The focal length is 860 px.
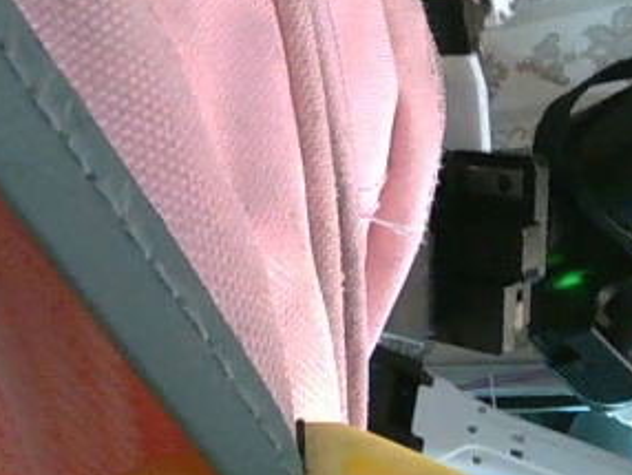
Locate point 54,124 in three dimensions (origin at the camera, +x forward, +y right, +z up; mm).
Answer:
(65, -20, 9)

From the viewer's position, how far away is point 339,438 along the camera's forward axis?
87 mm

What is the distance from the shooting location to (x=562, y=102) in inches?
14.10

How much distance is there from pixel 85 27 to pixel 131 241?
2.7 cm

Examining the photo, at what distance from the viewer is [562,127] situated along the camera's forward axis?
34.8 cm

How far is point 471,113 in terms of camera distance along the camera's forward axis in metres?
0.315

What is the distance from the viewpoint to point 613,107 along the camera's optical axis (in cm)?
33.4

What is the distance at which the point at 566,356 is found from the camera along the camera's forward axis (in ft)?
1.249

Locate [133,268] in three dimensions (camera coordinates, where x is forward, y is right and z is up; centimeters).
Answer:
(6.7, -1.4, -0.2)

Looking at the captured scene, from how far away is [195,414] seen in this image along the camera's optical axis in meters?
0.069

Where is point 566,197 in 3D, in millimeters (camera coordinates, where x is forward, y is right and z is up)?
(349, 100, 16)

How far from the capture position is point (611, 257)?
1.194ft

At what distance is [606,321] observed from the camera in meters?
0.371

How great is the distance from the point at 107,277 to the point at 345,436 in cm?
3.3
